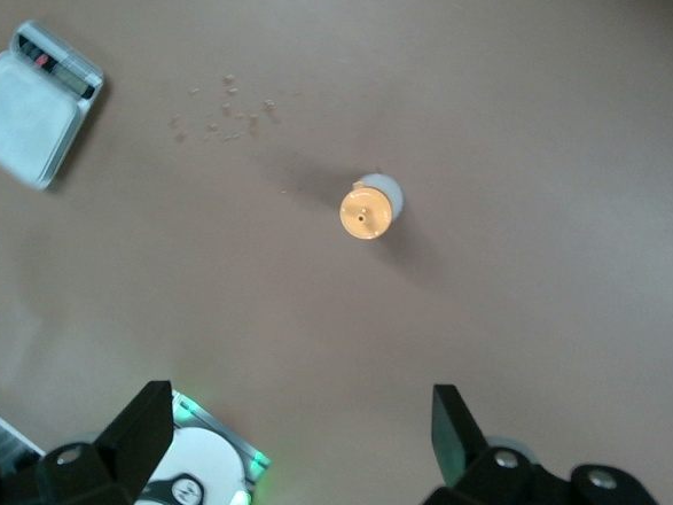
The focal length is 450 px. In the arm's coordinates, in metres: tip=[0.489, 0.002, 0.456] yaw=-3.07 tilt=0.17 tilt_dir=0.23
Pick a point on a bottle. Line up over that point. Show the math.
Bottle: at (367, 207)
Where the gripper would land: (379, 227)
Gap right in the picture ≈ -0.003 m
Gap up in the picture ≈ 0.042 m
Picture right, in the arm's axes = (cos(yaw), sin(yaw)) = (cos(-3.07), sin(-3.07)) = (-0.997, -0.072)
Picture up, in the arm's axes = (-sin(yaw), cos(yaw)) = (0.072, -0.997)
Move = gap right * picture right + gap up * picture up = -0.003 * (-0.997, -0.072) + 0.042 * (0.072, -0.997) = (0.006, -0.042) m
Target = tip + move = (0.489, 0.002) + (0.006, -0.042) = (0.495, -0.040) m
Length of the move = sqrt(0.006^2 + (-0.042)^2) = 0.042 m
Lined up before the move (within 0.02 m)? 0.042 >= 0.02, so no
